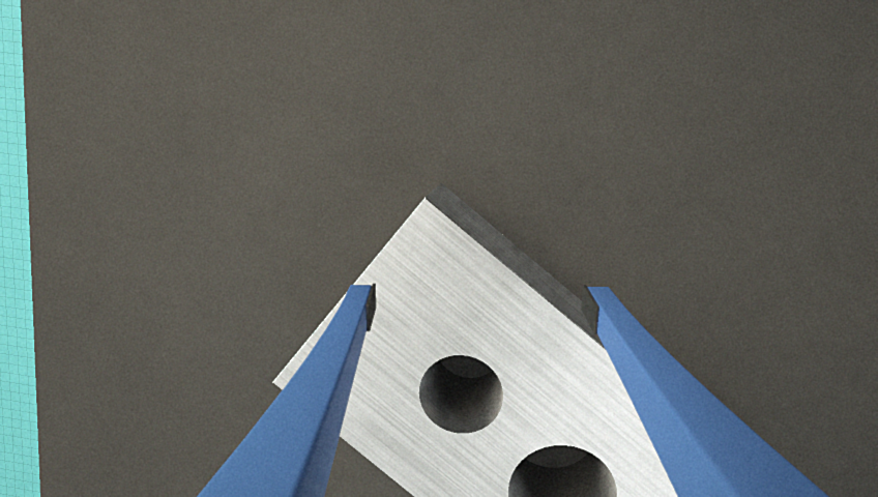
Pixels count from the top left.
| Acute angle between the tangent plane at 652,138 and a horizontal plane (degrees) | 0 degrees |
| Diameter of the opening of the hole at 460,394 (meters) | 0.037 metres |
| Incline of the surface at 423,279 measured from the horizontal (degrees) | 0 degrees |
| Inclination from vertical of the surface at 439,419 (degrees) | 1 degree |
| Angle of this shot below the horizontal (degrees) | 77 degrees |
